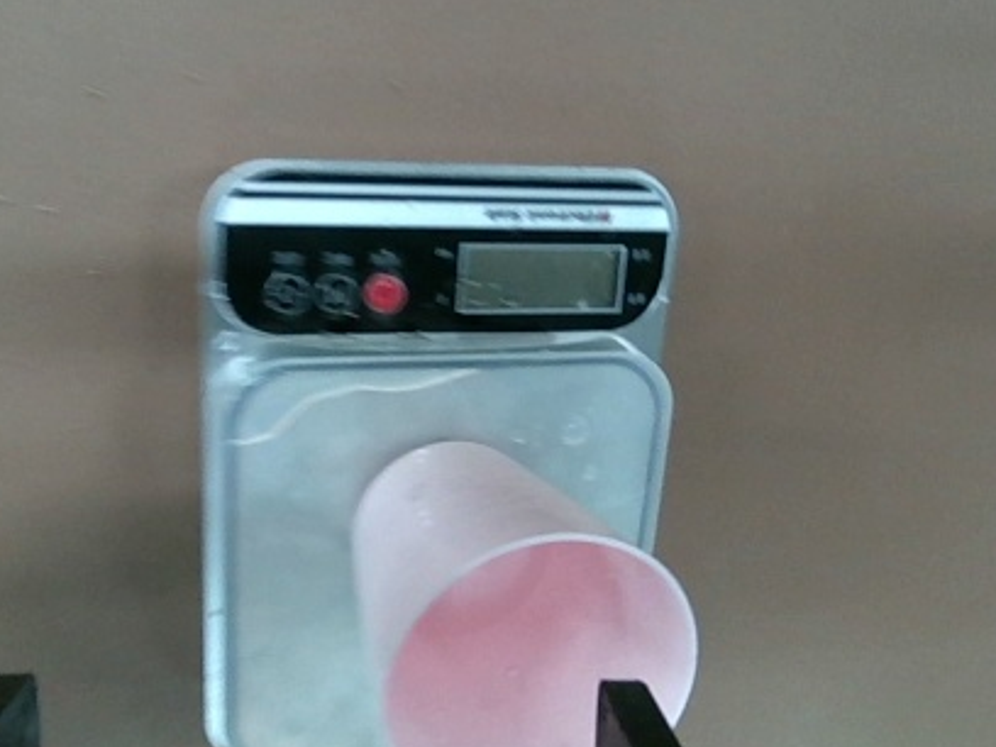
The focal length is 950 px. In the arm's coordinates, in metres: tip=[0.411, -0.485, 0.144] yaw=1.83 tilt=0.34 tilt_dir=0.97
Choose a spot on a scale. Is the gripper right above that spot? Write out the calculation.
Scale: at (399, 308)
Going straight down, the gripper lands at: (248, 418)
Gap right in the image ≈ 0.048 m
Gap up in the image ≈ 0.028 m
Image right, in the arm's axes = (cos(yaw), sin(yaw)) = (cos(1.83), sin(1.83)) = (-0.256, 0.967)
Image up, in the arm's axes = (-sin(yaw), cos(yaw)) = (-0.967, -0.256)
Move = gap right * image right + gap up * image up = 0.048 * (-0.256, 0.967) + 0.028 * (-0.967, -0.256) = (-0.039, 0.039) m
New position = tip + move = (0.411, -0.485) + (-0.039, 0.039) = (0.372, -0.446) m
Length of the move = sqrt((-0.039)^2 + 0.039^2) = 0.055 m
Lined up (within 0.02 m)? 0.055 >= 0.02, so no
